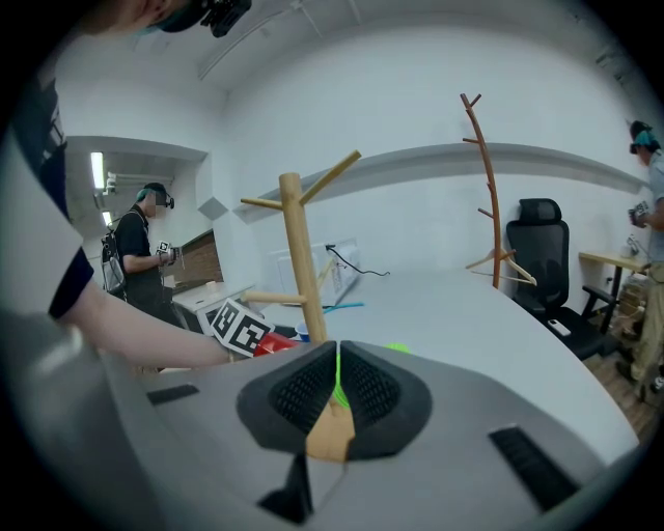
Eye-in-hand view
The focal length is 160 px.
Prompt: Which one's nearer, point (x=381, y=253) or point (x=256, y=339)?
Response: Point (x=256, y=339).

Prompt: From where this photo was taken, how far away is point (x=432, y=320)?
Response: Around 396 millimeters.

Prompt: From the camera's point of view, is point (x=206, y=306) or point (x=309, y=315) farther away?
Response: Point (x=206, y=306) lies farther out.

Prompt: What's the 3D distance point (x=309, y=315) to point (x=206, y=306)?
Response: ~1160 millimeters

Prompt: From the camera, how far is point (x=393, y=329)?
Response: About 403 millimeters.

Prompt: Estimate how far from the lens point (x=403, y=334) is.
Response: Estimated at 371 millimeters.

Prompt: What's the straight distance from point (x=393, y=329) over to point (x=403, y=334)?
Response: Somewhere around 35 millimeters.

